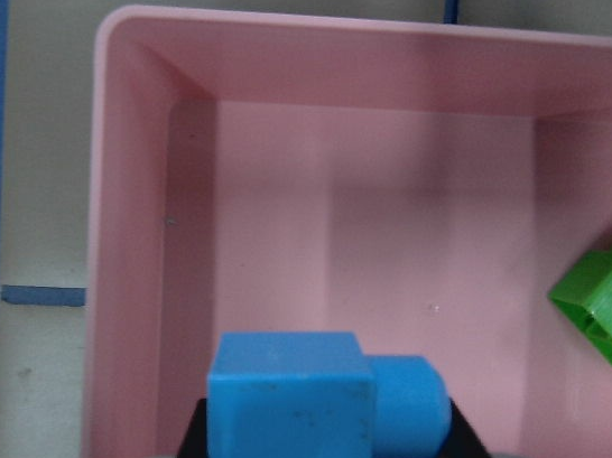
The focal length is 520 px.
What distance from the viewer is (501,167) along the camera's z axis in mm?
314

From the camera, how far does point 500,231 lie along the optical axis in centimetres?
31.5

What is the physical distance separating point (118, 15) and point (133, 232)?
0.09m

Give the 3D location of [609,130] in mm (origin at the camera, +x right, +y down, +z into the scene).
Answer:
(184, -60, 321)

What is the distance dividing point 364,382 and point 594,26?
0.997ft

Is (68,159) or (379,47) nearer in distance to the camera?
(379,47)

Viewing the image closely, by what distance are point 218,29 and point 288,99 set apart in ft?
0.30

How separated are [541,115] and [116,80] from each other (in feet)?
0.79

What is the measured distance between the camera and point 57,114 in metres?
0.29

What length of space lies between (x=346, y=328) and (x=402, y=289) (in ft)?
0.13

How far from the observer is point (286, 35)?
0.21 m

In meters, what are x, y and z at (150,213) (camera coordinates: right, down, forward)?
(-0.080, -0.008, 0.265)

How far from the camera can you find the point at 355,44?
0.22 m

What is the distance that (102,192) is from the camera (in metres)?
0.20

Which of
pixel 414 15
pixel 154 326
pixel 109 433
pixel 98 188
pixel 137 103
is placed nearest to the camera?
pixel 98 188

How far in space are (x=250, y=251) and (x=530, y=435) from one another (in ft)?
0.67

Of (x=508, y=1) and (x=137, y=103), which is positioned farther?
(x=508, y=1)

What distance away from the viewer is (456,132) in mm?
311

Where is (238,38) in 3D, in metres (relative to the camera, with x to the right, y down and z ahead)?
(-0.028, -0.078, 0.211)

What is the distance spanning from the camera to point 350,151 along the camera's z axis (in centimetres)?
30.4

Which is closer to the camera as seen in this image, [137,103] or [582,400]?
[137,103]

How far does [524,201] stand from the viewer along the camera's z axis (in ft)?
1.04

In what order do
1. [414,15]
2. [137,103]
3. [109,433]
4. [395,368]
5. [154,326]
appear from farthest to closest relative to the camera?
[414,15]
[154,326]
[137,103]
[109,433]
[395,368]
